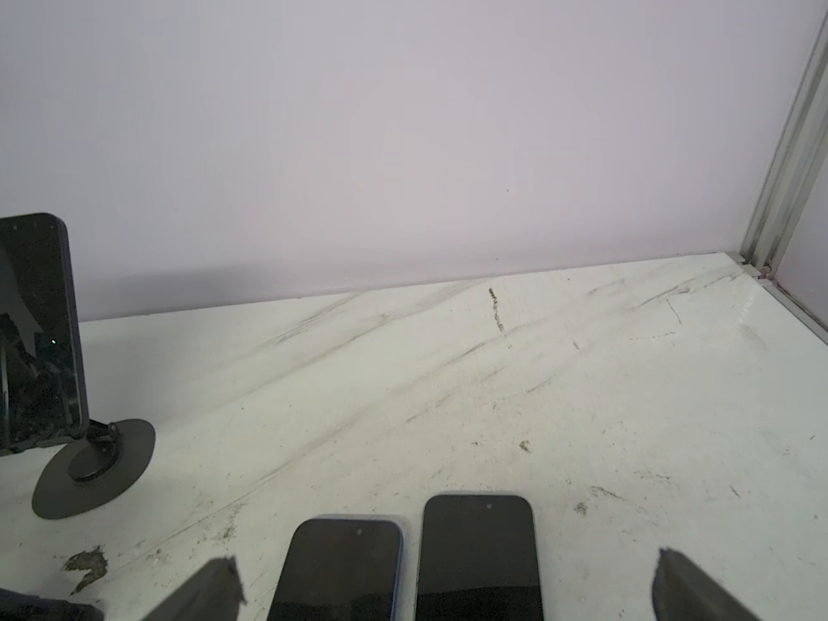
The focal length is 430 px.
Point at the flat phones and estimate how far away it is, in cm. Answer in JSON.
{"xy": [477, 596], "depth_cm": 24.1}
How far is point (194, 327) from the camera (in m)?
0.468
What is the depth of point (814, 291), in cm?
47.1
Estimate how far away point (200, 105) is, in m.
0.409
